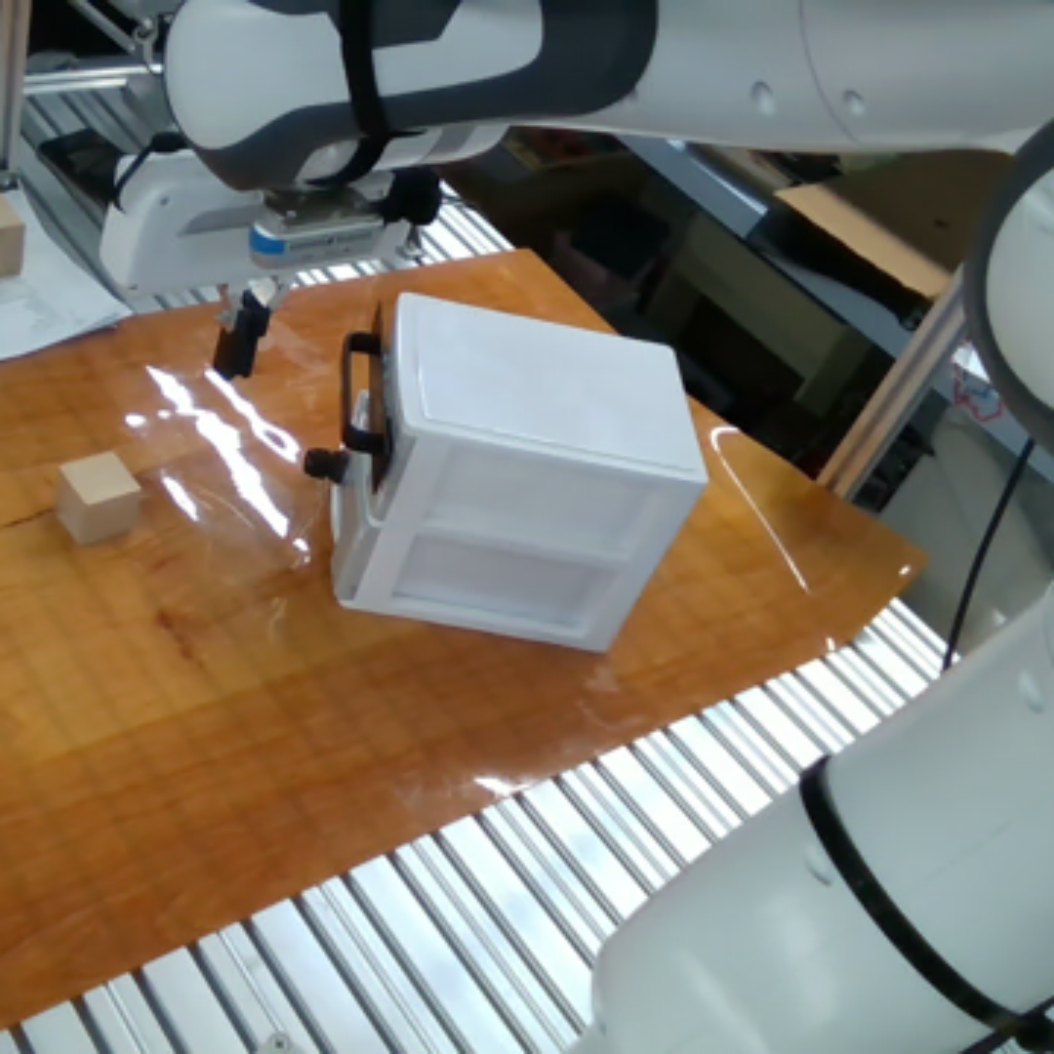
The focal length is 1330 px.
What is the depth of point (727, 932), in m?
0.492
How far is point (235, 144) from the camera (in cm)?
58.4
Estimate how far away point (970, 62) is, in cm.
38.9
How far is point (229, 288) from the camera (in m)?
0.808
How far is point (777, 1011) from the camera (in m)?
0.475
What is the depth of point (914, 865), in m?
0.457
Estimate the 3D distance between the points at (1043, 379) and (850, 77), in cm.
13.5
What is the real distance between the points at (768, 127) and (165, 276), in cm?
39.3
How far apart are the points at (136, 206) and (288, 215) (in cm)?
9.9
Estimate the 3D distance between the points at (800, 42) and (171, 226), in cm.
39.6
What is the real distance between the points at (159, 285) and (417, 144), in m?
0.201
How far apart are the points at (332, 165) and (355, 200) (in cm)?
20.0
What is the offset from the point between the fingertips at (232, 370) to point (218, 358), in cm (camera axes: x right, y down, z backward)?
-0.9, -0.6, 1.0
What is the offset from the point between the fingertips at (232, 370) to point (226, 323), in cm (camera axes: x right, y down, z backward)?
-0.1, -2.5, 4.0
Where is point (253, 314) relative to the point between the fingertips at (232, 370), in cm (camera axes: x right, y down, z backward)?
1.6, -3.0, 4.1
